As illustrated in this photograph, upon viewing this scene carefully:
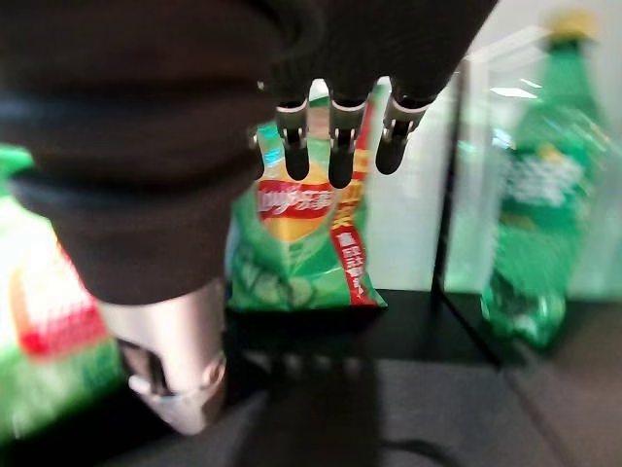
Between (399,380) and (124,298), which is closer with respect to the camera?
(124,298)

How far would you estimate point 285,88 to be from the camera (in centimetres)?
8.6

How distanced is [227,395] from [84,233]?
168mm

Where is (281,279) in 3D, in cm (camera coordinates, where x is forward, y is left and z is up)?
(28.4, 1.4, -2.9)

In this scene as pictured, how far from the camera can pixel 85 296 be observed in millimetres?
164

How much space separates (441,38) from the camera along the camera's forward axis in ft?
0.218

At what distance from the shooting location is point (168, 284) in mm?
67

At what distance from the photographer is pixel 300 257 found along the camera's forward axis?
28.3 centimetres

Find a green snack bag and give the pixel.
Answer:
[303, 234]

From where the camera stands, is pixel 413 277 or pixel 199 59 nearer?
pixel 199 59

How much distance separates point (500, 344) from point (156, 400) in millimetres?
261

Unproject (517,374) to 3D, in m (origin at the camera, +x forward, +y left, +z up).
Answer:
(0.212, -0.152, -0.087)

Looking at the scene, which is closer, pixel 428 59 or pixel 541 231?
pixel 428 59

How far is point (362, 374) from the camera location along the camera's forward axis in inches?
8.42

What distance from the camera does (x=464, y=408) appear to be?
0.184 meters

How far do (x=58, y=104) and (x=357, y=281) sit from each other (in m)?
0.280

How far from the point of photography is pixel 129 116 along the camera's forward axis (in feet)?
0.142

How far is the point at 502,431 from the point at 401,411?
0.053 m
